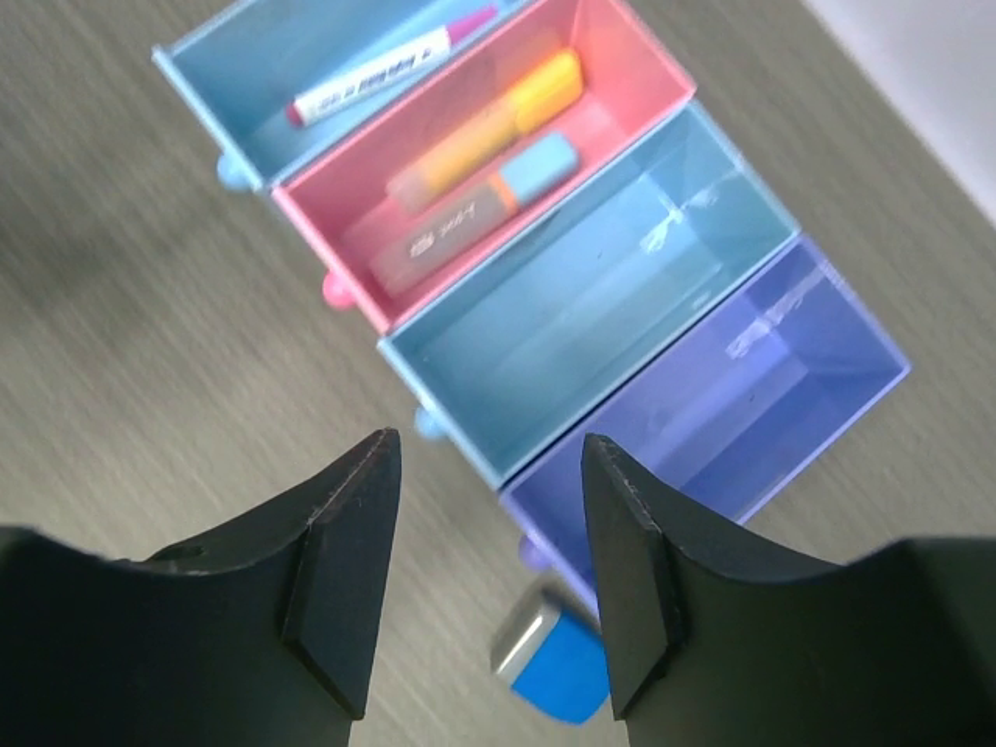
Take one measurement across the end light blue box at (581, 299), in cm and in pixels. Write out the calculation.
Actual size ≈ 16.8 cm
Edges: (433, 420), (746, 165)
Size in the image = √((746 - 433)² + (420 - 165)²) = 404 px
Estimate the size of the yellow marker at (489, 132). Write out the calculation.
Actual size ≈ 11.2 cm
Edges: (397, 199), (579, 68)
Size in the image = √((579 - 397)² + (199 - 68)²) = 224 px
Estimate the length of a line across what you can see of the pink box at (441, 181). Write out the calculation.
Actual size ≈ 16.8 cm
Edges: (327, 264), (650, 31)
Size in the image = √((650 - 327)² + (264 - 31)²) = 398 px
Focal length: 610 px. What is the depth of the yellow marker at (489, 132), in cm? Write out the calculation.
Depth = focal length × actual size / size in the image = 610 × 11.2 / 224 = 30.5 cm
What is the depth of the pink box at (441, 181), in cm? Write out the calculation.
Depth = focal length × actual size / size in the image = 610 × 16.8 / 398 = 25.7 cm
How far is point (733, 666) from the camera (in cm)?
5.7
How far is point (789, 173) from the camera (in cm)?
33.1
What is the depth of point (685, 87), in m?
0.26
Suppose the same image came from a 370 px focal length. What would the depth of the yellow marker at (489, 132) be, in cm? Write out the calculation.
Depth = focal length × actual size / size in the image = 370 × 11.2 / 224 = 18.5 cm
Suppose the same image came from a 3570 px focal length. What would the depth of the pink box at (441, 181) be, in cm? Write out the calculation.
Depth = focal length × actual size / size in the image = 3570 × 16.8 / 398 = 150.7 cm
